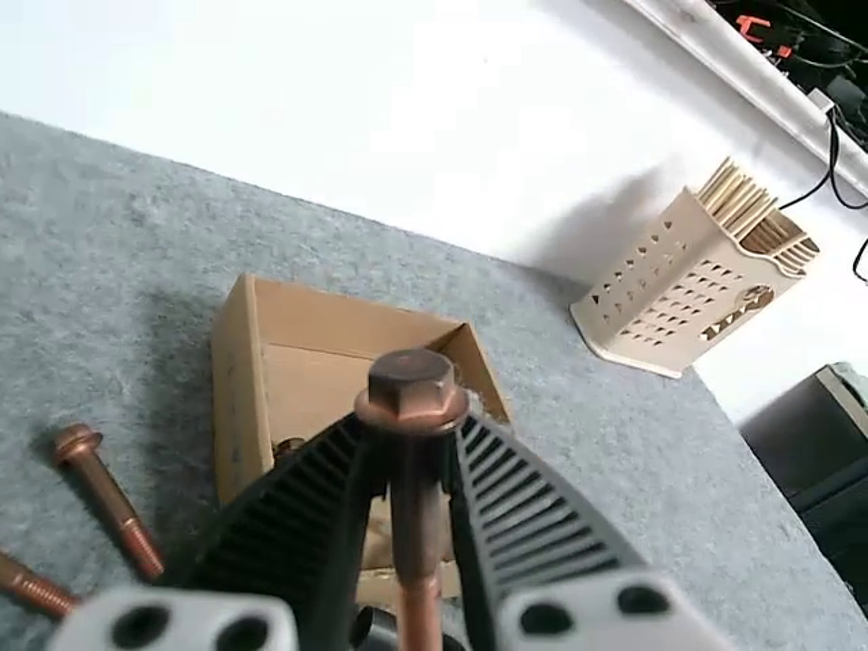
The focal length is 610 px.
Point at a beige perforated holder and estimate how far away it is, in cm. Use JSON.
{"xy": [697, 277], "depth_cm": 57.3}
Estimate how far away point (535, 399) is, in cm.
50.2
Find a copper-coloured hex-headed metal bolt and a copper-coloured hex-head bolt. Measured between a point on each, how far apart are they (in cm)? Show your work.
Copper-coloured hex-headed metal bolt: at (76, 441), depth ≈ 25.0 cm
Copper-coloured hex-head bolt: at (19, 582), depth ≈ 20.9 cm
Difference across the image ≈ 4.1 cm
Depth difference = 25.0 − 20.9 = 4.1 cm
Distance = √(difference across the image² + depth difference²) = √(4.1² + 4.1²) = 5.8 cm
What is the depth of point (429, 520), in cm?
11.7
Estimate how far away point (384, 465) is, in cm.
11.6
